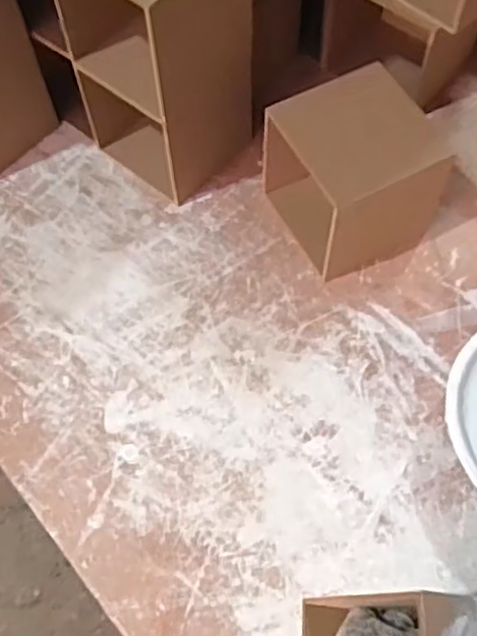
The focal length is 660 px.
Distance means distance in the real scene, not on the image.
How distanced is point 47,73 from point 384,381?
0.415 metres

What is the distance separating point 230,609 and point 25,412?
0.217 meters

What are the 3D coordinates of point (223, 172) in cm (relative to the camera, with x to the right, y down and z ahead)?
(-1.5, -14.2, 64.0)

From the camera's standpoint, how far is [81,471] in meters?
0.508

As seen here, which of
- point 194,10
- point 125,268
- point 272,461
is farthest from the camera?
point 125,268

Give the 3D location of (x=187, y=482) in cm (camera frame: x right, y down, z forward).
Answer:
(-3.9, 12.4, 50.3)

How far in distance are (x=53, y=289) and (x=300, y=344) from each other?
0.222 metres

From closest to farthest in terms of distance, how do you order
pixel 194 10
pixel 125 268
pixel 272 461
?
pixel 194 10, pixel 272 461, pixel 125 268

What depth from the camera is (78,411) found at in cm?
53.0

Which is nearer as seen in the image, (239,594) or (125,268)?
(239,594)

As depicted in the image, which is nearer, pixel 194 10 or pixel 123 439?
pixel 194 10

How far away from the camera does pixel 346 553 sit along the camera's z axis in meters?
0.480

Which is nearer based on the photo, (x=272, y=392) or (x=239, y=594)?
(x=239, y=594)

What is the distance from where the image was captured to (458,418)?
46.6cm

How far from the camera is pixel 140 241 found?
1.976 ft

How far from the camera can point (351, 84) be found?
0.535 m

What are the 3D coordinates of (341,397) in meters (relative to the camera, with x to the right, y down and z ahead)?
(0.082, 0.063, 0.533)

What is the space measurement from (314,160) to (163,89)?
12.7cm

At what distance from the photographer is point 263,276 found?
0.585 metres

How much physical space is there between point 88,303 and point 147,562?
0.722ft

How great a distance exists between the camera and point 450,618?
33.1cm

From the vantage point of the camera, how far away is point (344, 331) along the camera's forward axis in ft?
1.832

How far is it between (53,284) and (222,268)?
0.151m
